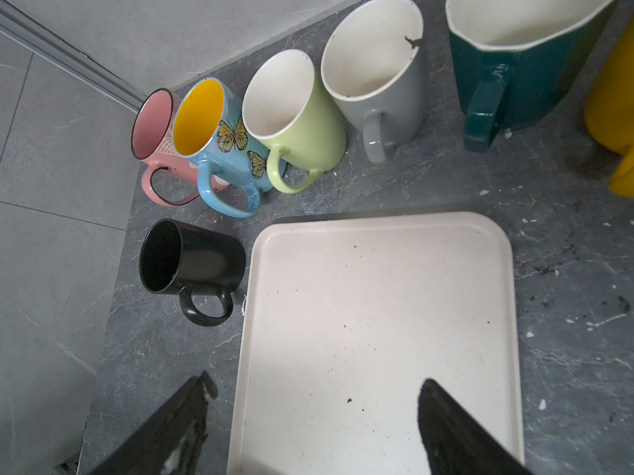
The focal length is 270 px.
Along the camera's axes (x right, y down, z forward), how many millimeters is the handle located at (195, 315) from the gripper's fingertips in x, in y, and in z? Make each value positive if it lies on that axis's positive side of the fingertips.
(-124, 28, 194)
